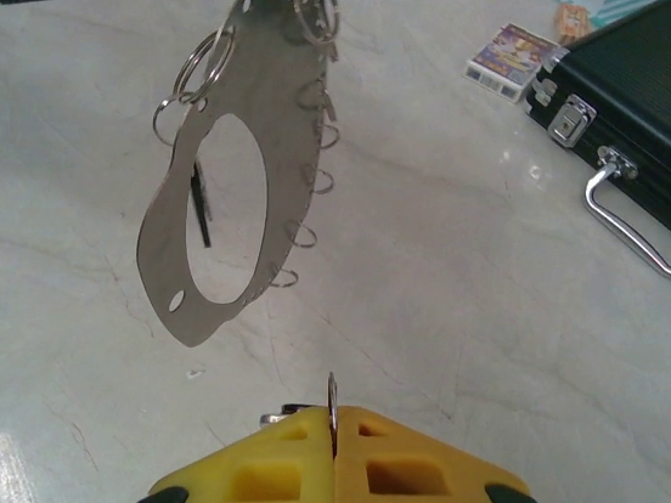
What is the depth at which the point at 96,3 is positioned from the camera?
1.585ft

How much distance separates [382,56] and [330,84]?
0.230 ft

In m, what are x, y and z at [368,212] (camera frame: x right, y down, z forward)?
(0.026, -0.031, 0.371)

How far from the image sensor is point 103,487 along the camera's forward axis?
25.5 centimetres

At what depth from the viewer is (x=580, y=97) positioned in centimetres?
38.5

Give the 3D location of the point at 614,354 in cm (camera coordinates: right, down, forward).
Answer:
(18.9, 7.0, 32.5)

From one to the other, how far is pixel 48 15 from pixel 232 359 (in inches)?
16.13

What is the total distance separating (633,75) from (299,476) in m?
0.431

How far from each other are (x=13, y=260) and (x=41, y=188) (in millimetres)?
64

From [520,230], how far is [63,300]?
1.095 feet

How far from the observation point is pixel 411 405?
29.5 cm

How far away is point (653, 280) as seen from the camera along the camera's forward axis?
360 mm

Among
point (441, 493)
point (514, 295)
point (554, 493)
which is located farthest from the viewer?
point (514, 295)

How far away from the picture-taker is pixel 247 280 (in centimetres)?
33.0

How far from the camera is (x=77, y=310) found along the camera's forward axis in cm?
30.7

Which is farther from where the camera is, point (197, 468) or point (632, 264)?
point (632, 264)

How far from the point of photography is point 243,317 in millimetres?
316

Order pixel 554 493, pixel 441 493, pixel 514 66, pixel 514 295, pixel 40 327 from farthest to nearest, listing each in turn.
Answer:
pixel 514 66
pixel 514 295
pixel 40 327
pixel 554 493
pixel 441 493

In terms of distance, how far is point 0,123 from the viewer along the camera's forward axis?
0.387m

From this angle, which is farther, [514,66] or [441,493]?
[514,66]

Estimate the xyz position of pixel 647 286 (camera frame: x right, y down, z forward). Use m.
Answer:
(0.232, 0.026, 0.357)

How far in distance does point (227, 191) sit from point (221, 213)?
0.021m

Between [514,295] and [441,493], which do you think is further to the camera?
[514,295]
